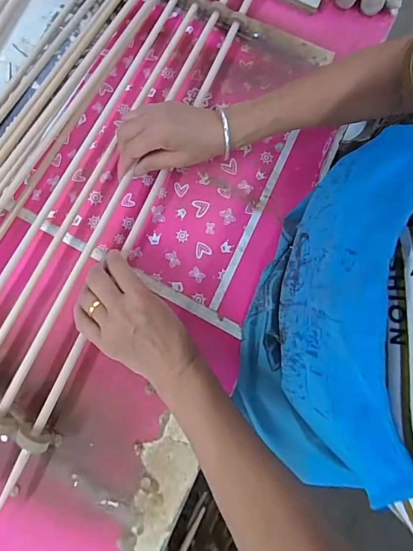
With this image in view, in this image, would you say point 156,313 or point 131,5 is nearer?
point 156,313

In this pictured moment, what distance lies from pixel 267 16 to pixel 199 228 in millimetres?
321

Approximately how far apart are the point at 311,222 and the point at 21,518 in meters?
0.427

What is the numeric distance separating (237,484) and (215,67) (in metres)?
0.450

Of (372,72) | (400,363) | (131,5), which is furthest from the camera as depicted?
(131,5)

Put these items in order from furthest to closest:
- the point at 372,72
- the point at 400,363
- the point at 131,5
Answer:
the point at 131,5 → the point at 372,72 → the point at 400,363

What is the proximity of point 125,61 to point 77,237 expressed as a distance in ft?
0.833

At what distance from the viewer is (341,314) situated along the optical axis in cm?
26.7

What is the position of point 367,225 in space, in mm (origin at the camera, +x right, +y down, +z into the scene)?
(108, -41, 264)

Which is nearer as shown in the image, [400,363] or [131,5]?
[400,363]

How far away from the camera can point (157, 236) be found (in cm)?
45.4

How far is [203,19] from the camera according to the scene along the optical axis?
1.465ft

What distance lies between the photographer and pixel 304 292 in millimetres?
338

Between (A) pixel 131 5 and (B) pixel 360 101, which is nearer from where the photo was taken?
(B) pixel 360 101

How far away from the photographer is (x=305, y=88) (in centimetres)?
37.8

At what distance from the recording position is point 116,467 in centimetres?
45.0

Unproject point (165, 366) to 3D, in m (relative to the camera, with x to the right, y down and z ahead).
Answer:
(-0.045, 0.078, 0.395)

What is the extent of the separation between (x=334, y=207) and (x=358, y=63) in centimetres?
19.0

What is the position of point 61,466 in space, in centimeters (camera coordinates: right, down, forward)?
(-16.1, 19.2, 45.1)

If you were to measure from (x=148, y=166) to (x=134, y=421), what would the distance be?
0.286 m

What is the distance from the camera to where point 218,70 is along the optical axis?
45.0 cm

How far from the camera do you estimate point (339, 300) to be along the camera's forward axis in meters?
0.272

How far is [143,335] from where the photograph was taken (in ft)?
1.281
